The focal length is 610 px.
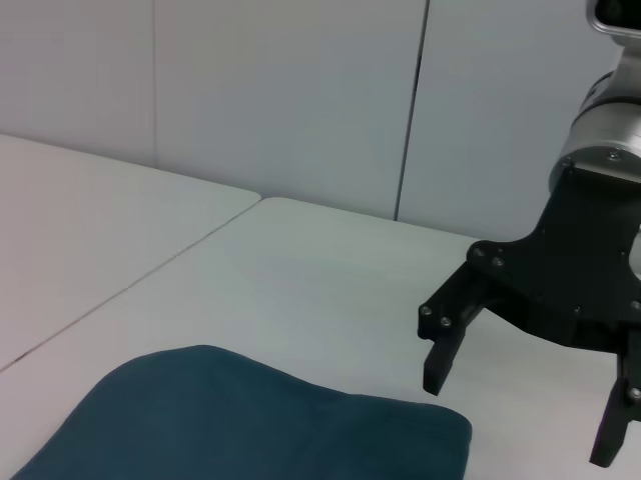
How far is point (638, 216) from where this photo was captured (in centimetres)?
31.9

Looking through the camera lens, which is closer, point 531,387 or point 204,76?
point 531,387

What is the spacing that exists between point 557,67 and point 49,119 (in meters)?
0.767

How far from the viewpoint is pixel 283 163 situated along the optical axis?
893 millimetres

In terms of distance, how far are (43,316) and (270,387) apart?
0.221m

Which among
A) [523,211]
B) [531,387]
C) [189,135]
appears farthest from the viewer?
[189,135]

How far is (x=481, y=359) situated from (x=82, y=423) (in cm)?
33.1

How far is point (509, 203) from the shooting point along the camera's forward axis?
2.652 feet

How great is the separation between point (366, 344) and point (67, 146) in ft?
2.271

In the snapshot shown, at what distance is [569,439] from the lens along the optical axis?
45.5cm

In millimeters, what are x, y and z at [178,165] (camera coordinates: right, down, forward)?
(-211, -124, 954)

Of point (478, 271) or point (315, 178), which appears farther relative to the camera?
point (315, 178)

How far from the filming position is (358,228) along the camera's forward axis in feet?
2.650

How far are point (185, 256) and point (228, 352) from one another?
8.06 inches

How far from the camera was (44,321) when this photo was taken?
21.02 inches

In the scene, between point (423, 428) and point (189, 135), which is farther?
point (189, 135)

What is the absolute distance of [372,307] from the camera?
0.613m

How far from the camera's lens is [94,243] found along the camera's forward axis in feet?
2.254

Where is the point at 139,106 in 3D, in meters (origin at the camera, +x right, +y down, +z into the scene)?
(-0.266, -0.211, 0.938)

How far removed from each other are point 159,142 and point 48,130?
0.207 metres

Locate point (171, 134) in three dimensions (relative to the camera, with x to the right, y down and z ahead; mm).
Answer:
(-218, -169, 938)

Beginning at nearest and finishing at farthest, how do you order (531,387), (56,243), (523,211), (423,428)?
(423,428) → (531,387) → (56,243) → (523,211)

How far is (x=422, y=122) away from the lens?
806mm
